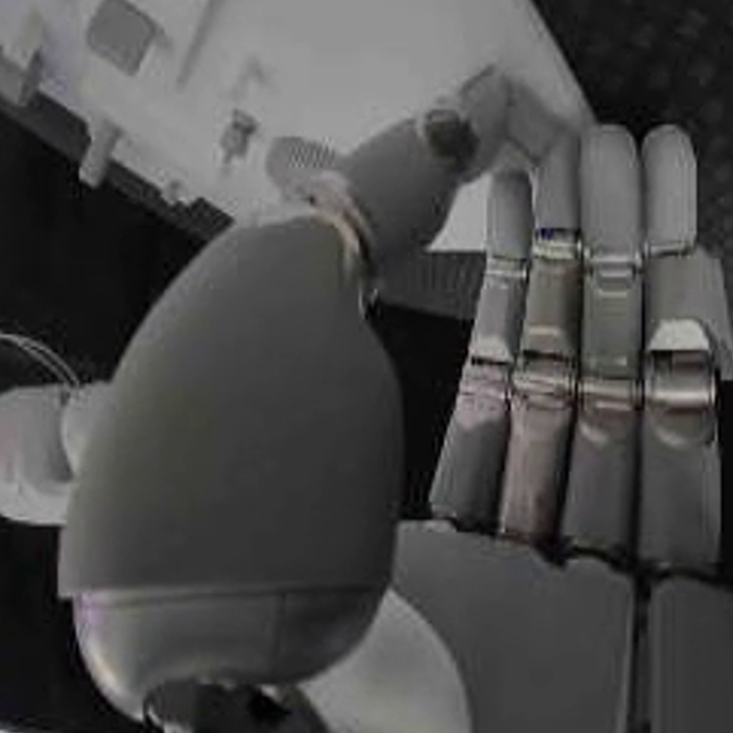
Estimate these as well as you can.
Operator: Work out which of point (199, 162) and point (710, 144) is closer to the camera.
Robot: The closer one is point (710, 144).
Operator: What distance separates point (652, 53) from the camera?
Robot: I'd estimate 7.0 cm.
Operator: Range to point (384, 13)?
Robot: Roughly 9.4 cm from the viewpoint.
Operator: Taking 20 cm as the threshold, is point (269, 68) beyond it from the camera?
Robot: Nope
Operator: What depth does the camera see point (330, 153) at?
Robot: Roughly 17.6 cm.
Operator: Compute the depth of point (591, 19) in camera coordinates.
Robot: About 7.2 cm.
